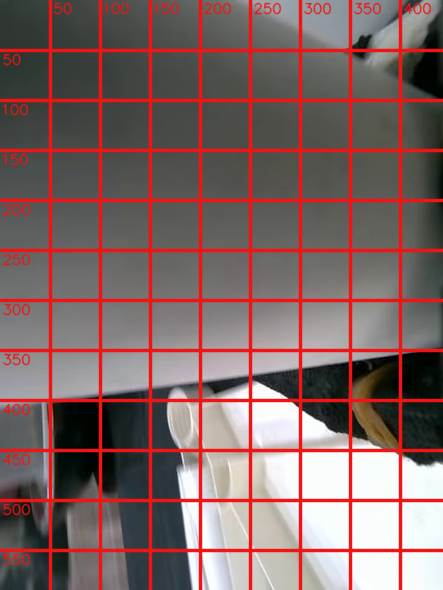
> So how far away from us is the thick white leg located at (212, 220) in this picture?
Approx. 51 mm
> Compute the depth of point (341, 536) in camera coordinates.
Approx. 205 mm
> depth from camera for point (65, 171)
Approx. 44 mm
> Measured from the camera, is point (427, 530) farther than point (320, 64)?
Yes
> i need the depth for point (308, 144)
Approx. 57 mm
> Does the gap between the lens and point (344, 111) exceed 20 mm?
Yes
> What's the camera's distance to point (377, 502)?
Approx. 187 mm
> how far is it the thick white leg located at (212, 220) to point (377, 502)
Approx. 196 mm
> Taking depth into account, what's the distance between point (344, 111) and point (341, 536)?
Approx. 223 mm
